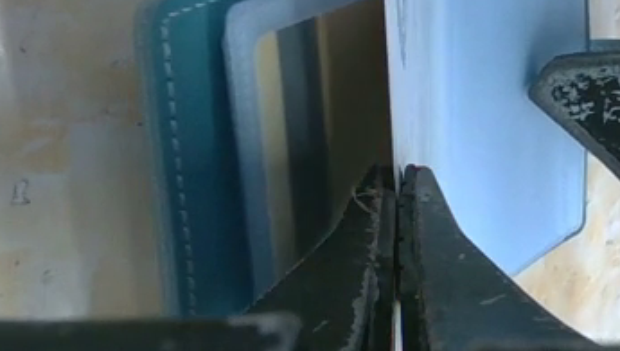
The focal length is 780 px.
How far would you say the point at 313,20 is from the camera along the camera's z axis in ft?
0.475

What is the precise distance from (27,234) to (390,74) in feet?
0.245

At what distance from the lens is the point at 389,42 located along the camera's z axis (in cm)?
15.7

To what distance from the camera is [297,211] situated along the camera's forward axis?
0.151 meters

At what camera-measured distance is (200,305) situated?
14.3cm

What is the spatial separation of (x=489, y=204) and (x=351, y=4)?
0.267ft

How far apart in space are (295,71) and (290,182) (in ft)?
0.069

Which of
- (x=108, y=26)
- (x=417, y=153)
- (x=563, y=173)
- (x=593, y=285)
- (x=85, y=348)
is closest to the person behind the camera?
(x=85, y=348)

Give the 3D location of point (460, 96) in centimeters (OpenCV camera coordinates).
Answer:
(3.8, -2.0, 19.0)

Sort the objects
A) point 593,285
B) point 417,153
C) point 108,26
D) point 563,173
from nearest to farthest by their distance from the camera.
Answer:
1. point 108,26
2. point 417,153
3. point 563,173
4. point 593,285

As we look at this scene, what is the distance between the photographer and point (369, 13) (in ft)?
0.514

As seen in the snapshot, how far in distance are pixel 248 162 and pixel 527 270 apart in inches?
5.23

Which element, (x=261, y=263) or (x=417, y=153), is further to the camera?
(x=417, y=153)

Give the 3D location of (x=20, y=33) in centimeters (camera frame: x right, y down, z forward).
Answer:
(-4.5, -2.3, 12.6)

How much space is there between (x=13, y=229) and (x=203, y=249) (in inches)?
1.20

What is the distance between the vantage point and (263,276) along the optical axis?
149mm

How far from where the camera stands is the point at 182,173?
0.131 metres

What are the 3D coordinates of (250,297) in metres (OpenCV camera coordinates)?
(-0.010, 0.022, 0.149)

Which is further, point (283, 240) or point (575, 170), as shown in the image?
point (575, 170)

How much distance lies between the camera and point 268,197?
145 mm

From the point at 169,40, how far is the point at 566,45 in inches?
5.10

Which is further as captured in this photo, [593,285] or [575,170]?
[593,285]

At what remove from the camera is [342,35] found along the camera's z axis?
15.1 centimetres
